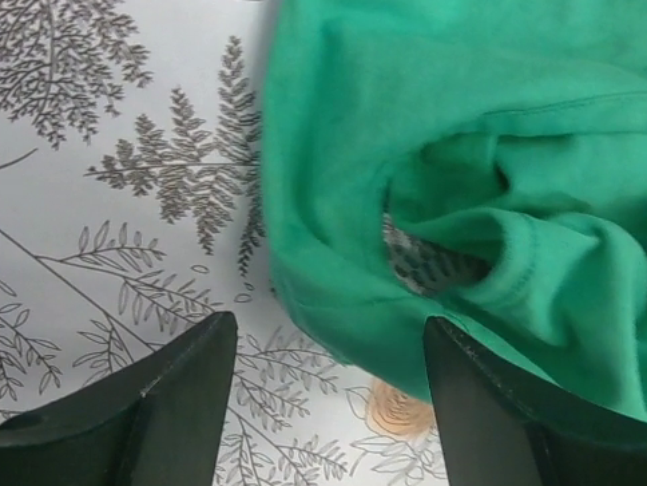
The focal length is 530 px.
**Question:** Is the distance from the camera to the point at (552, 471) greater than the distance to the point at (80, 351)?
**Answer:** Nope.

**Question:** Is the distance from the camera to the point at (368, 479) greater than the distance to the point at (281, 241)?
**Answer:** Yep.

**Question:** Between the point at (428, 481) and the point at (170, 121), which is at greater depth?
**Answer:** The point at (428, 481).

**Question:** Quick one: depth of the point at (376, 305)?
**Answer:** 0.143 meters.

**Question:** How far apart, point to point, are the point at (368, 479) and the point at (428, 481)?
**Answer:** 0.030 meters.

